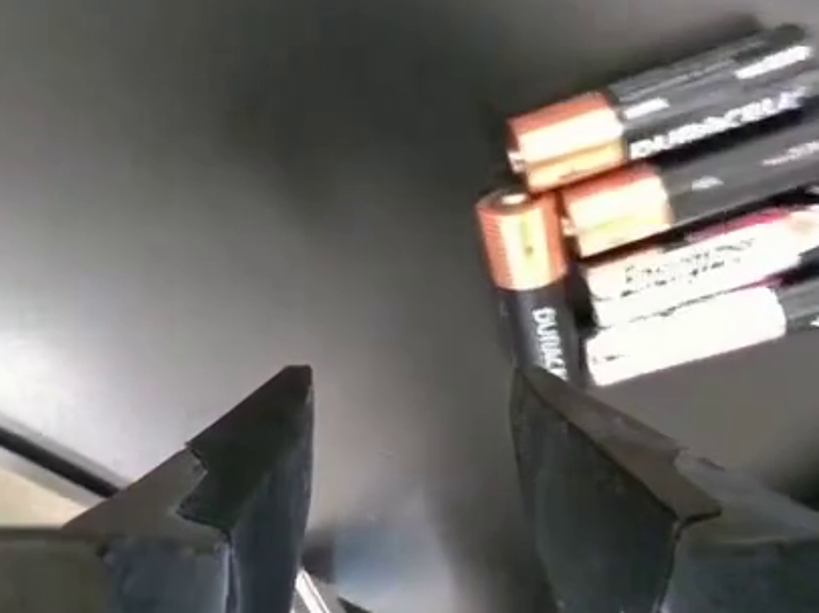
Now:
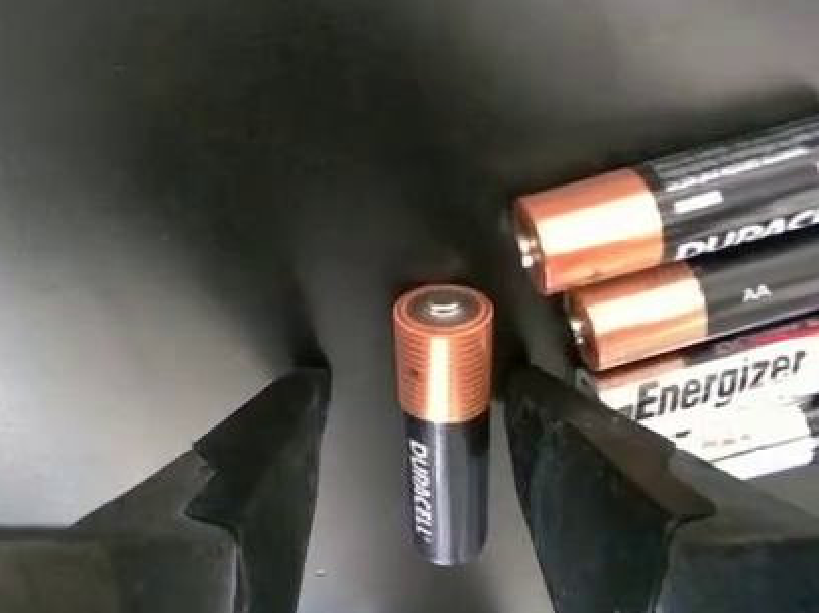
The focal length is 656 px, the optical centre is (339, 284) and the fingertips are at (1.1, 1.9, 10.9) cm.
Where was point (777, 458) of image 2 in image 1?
[756, 333]
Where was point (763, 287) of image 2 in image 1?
[713, 178]
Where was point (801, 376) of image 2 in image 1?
[762, 256]
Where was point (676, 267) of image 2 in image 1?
[638, 166]
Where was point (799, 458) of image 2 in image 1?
[775, 332]
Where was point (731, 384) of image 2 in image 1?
[702, 265]
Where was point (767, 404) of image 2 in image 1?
[736, 282]
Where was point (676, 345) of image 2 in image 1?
[649, 232]
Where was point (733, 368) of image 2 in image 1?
[702, 251]
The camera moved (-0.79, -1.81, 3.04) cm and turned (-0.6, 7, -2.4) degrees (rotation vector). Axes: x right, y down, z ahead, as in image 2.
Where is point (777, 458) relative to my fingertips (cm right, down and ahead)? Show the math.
In image 1: (756, 333)
Lens distortion: small
Without the rotation = (756, 333) rotated by (0.6, -7, 2.4) degrees = (649, 338)
Parallax in x = 649 - 777 = -128 px
Pixels from centre = 649 - 339 = 310 px
Depth = (focal length * move right - pixels from centre * move ahead) / parallax = (656 * (-0.79) - 310 * 3.04) / (-128) = (-518.24 - 942.4) / (-128) = -1460.64 / (-128) = 11.4 cm
Right of the camera = (x - centre x) * depth / focal length = (777 - 339) * 11.4 / 656 = 7.6 cm
Down from the camera = (y - centre y) * depth / focal length = (458 - 284) * 11.4 / 656 = 3.0 cm
From the fingertips = (right, down, depth) - fingertips = (7.6, 3.0, 11.4) - (1.1, 1.9, 10.9) = (6.5, 1.1, 0.5) cm
Between the fingers? no
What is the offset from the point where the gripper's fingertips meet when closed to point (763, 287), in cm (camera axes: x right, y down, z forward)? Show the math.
In image 1: (713, 178)
Lens distortion: small
Without the rotation = (713, 178) rotated by (0.6, -7, 2.4) degrees = (618, 191)
Parallax in x = 618 - 763 = -145 px
Pixels from centre = 618 - 339 = 279 px
Depth = (focal length * move right - pixels from centre * move ahead) / parallax = (656 * (-0.79) - 279 * 3.04) / (-145) = (-518.24 - 848.16) / (-145) = -1366.4 / (-145) = 9.4 cm
Right of the camera = (x - centre x) * depth / focal length = (763 - 339) * 9.4 / 656 = 6.1 cm
Down from the camera = (y - centre y) * depth / focal length = (287 - 284) * 9.4 / 656 = 0.0 cm
From the fingertips = (right, down, depth) - fingertips = (6.1, 0.0, 9.4) - (1.1, 1.9, 10.9) = (5.0, -1.9, -1.5) cm
Between the fingers? no
